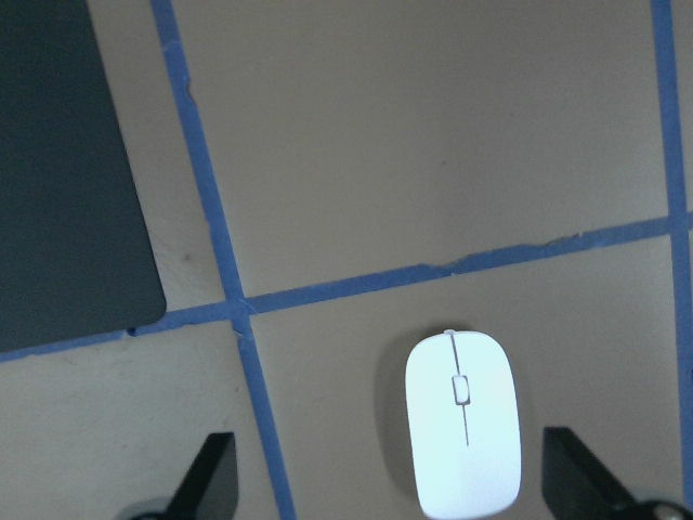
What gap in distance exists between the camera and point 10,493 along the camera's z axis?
0.953ft

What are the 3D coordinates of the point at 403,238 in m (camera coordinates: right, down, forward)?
(0.029, -0.011, 0.266)

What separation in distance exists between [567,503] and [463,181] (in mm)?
167

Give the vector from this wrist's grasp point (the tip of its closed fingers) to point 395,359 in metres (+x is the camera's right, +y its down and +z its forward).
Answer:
(0.014, -0.003, 0.120)

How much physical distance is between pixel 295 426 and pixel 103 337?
0.380 feet

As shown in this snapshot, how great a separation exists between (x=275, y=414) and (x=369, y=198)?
13.2cm

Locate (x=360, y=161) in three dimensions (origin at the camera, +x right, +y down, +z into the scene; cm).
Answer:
(0.6, -5.0, 25.7)

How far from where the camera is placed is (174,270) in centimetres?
26.6

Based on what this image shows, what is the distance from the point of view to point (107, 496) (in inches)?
11.53

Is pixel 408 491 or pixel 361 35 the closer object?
pixel 361 35

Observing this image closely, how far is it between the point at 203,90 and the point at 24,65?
8.6cm

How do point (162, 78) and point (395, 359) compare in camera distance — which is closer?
point (162, 78)

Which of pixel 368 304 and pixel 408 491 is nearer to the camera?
pixel 368 304

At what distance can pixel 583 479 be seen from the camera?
119mm

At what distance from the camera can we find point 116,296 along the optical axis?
0.266 metres

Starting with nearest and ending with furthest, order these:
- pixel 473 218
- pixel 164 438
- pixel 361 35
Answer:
1. pixel 361 35
2. pixel 473 218
3. pixel 164 438

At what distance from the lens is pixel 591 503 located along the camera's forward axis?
0.115 metres

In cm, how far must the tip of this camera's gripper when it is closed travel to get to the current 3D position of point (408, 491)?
16.1

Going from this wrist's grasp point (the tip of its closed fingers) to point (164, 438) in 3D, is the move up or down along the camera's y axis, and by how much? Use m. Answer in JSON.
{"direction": "down", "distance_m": 0.044}

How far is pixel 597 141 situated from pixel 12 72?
0.957 ft

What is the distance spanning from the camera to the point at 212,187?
0.257m

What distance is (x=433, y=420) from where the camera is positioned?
0.267m

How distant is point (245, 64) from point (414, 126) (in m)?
0.088

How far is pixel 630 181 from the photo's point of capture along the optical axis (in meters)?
0.263

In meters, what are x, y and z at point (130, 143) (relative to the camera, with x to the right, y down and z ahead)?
(-0.109, -0.058, 0.251)

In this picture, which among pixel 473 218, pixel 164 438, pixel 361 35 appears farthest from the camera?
pixel 164 438

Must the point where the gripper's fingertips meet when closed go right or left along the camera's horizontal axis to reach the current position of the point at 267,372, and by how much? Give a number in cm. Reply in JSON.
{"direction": "left", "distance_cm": 5.7}
